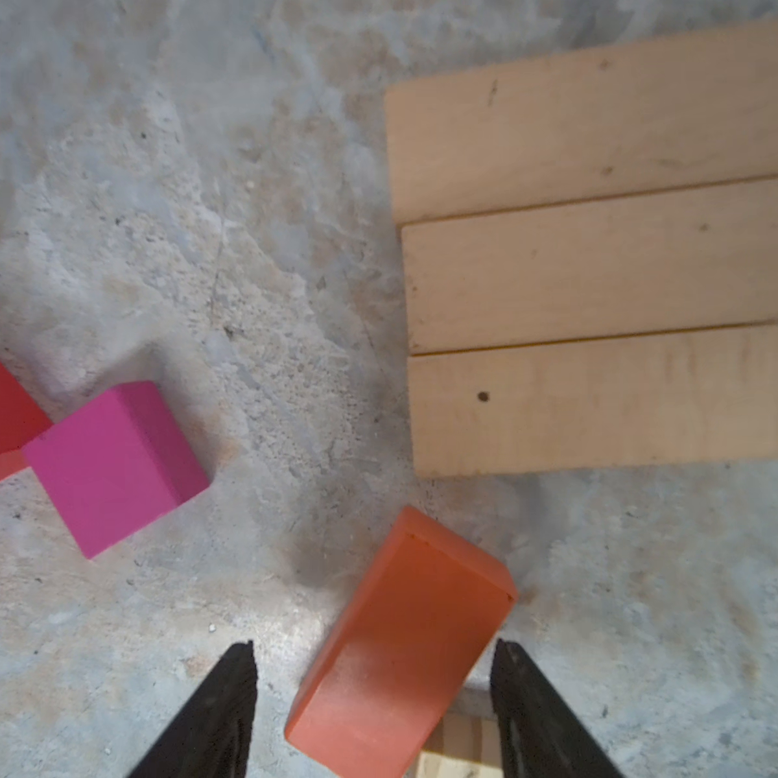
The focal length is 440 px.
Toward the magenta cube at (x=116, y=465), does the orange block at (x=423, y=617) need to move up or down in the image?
up
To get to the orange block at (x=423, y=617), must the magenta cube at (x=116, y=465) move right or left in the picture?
right
